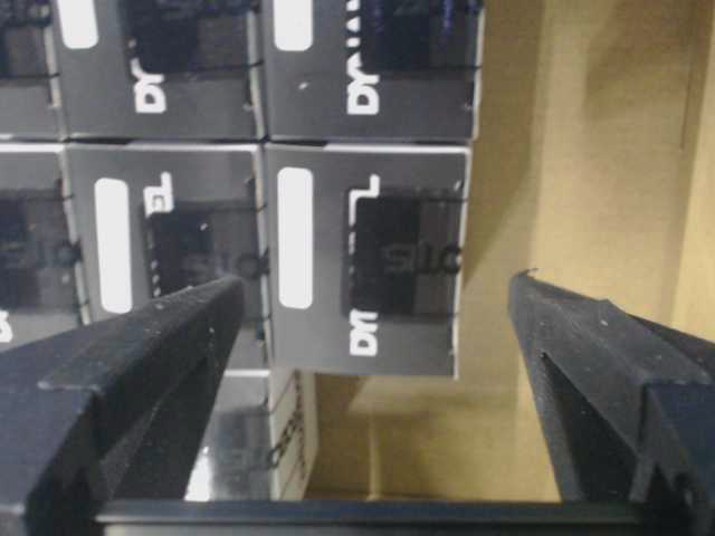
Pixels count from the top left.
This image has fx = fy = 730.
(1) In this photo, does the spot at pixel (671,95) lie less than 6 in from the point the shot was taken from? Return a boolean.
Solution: false
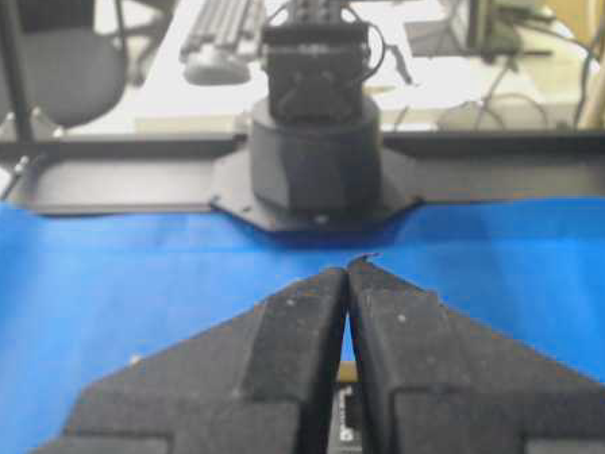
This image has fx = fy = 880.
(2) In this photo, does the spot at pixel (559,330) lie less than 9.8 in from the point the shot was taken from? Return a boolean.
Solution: false
